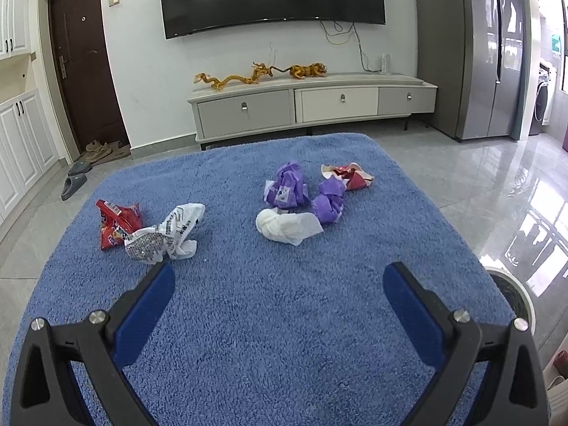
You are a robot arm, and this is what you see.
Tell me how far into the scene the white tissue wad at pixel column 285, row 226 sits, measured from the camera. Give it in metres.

0.253 metres.

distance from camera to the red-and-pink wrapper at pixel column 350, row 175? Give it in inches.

12.8 inches.

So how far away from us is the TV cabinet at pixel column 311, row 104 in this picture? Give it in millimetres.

1489 millimetres.

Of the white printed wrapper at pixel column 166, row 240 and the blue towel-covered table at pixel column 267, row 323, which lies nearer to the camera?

The blue towel-covered table.

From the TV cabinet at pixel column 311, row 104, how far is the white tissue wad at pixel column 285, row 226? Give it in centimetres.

137.8 centimetres.

